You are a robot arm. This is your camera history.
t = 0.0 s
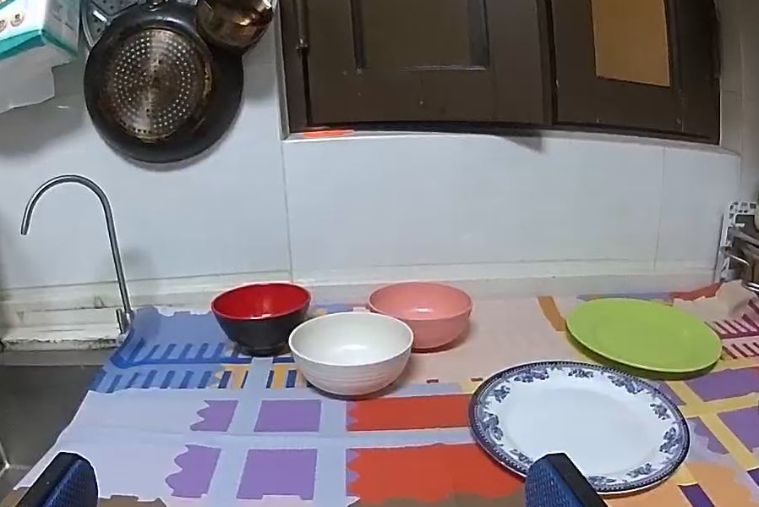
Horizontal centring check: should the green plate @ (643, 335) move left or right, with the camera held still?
left
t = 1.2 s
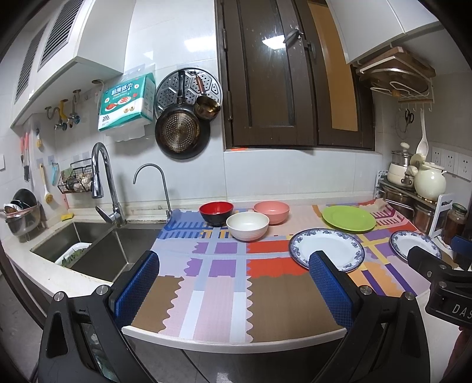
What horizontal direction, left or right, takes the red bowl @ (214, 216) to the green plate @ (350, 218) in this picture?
right
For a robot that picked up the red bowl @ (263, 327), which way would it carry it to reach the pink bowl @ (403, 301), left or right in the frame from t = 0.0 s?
right
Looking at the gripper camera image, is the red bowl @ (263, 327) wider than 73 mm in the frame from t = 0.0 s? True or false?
true
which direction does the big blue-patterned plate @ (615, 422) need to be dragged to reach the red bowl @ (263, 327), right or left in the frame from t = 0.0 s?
left
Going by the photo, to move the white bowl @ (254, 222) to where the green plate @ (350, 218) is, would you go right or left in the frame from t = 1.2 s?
right
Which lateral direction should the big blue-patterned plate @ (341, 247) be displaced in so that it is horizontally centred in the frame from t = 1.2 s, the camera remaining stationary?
left
